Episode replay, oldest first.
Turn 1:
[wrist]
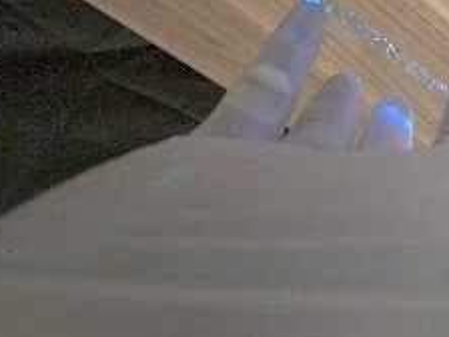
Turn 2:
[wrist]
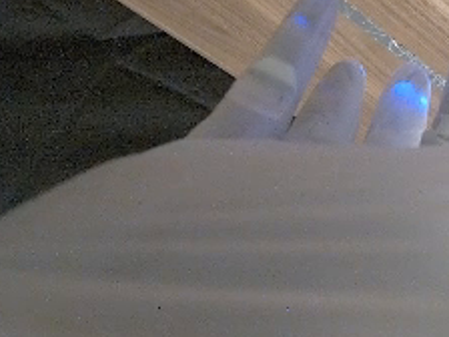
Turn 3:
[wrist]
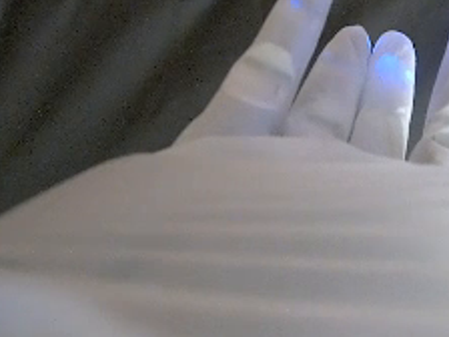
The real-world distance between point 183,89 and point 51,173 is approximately 18.1 cm.
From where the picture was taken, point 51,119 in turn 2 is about 57.5 cm away.
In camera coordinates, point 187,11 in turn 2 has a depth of 53.0 cm.
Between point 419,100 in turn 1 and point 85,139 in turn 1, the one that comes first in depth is point 419,100 in turn 1.
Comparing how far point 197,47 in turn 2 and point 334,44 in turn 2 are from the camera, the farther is point 197,47 in turn 2.
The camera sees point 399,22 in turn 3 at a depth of 54.5 cm.
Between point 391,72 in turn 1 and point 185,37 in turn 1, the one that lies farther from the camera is point 185,37 in turn 1.
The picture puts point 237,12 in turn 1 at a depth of 46.2 cm.
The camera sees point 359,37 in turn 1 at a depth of 39.8 cm.
